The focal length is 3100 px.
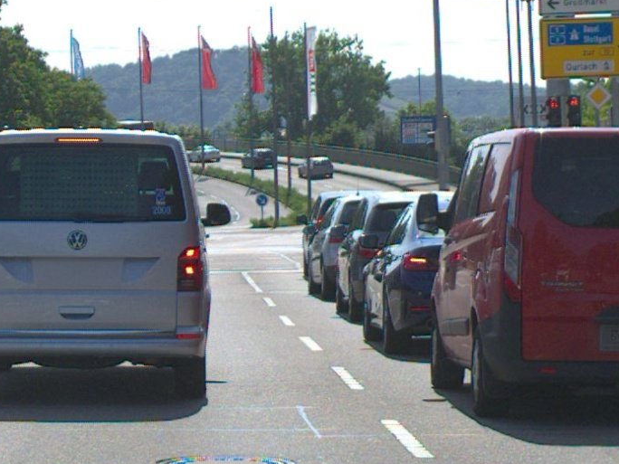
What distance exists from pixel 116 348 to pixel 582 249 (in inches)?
133

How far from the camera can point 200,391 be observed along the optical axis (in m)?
22.4

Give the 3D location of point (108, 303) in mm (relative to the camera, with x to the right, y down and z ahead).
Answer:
(-1401, 492, 21540)

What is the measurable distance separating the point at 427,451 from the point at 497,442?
2.70ft

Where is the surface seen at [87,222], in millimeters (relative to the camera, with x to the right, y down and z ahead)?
(-1547, -67, 21537)

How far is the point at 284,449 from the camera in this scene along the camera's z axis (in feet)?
60.0

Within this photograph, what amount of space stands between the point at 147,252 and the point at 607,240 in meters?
3.28

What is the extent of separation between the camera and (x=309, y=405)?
71.5ft

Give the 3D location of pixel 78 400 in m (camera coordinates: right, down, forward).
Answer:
(-1.65, 1.19, 22.10)

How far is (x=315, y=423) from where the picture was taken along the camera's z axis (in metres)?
20.1

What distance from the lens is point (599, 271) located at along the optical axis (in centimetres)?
2043

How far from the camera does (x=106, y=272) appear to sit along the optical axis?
70.8ft

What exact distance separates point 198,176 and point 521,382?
8.82ft

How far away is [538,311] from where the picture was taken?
20.4m

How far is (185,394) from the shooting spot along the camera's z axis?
22747 millimetres

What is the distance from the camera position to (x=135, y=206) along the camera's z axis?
21730 mm
